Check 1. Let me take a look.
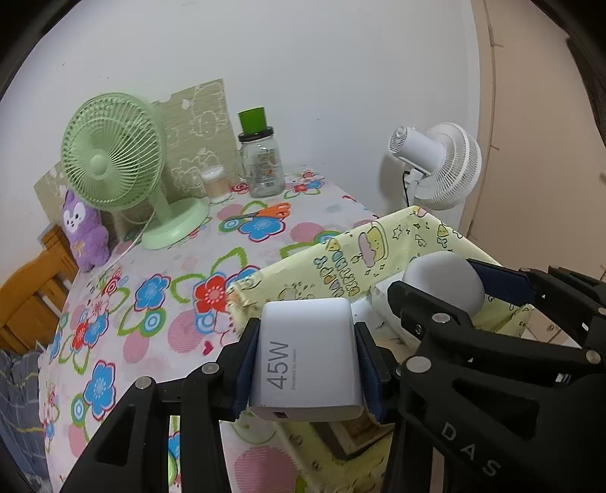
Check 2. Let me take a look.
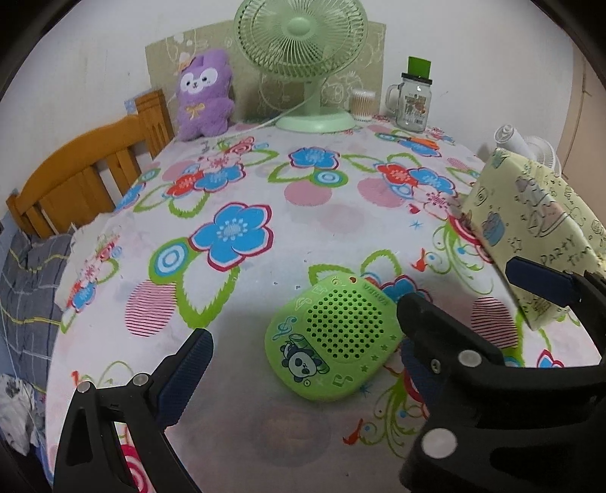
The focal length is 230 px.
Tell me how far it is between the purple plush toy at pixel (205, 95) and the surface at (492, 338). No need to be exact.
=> ~582 millimetres.
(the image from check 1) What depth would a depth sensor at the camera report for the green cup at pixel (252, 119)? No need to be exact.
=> ~364 millimetres.
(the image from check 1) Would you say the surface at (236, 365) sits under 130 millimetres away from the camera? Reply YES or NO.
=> YES.
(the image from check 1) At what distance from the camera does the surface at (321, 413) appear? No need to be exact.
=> ~78 millimetres.
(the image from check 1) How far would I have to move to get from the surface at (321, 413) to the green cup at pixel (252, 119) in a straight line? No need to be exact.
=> ~448 millimetres.
